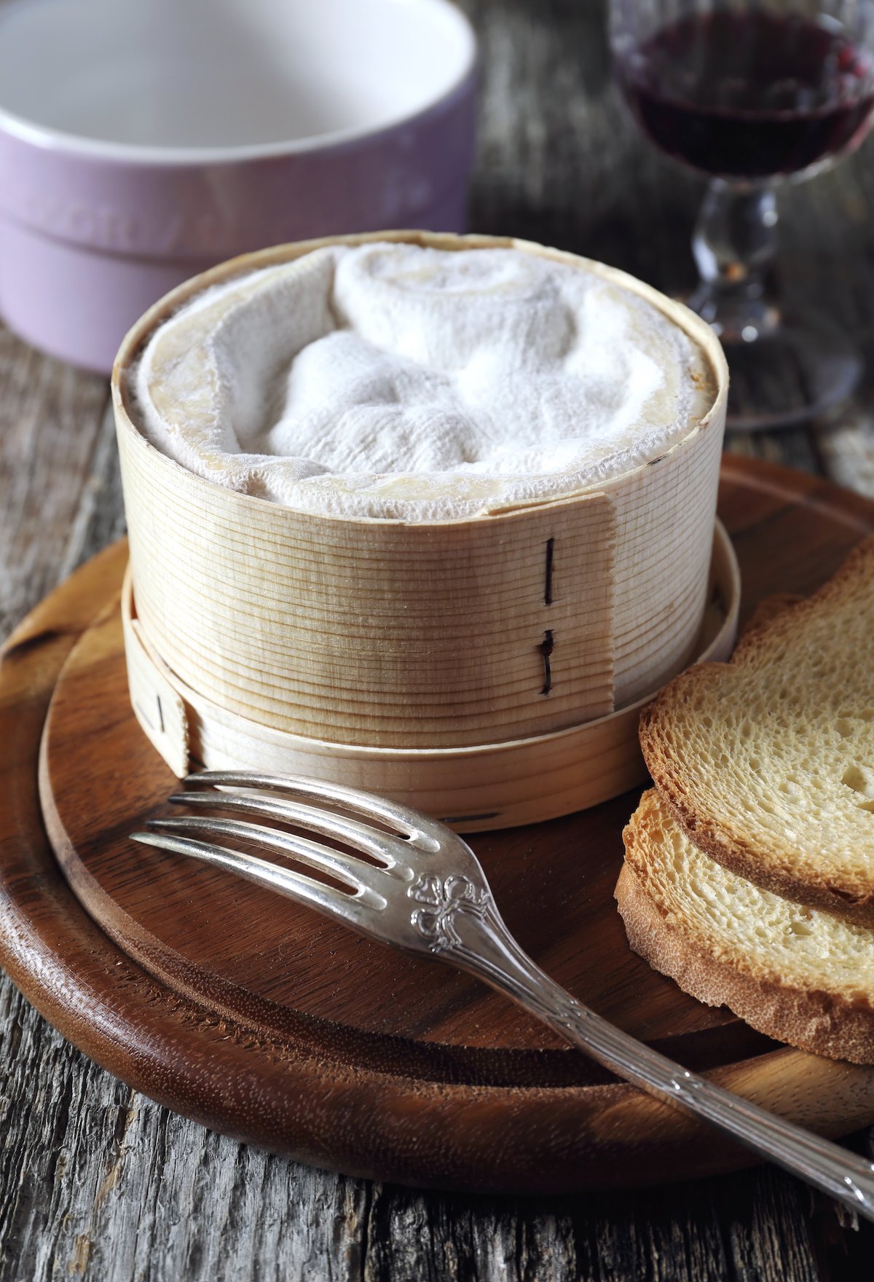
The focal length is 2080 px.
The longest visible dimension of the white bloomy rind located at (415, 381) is 4 inches.
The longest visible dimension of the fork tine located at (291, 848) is 2 inches.
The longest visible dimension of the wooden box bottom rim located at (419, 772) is 4 inches.
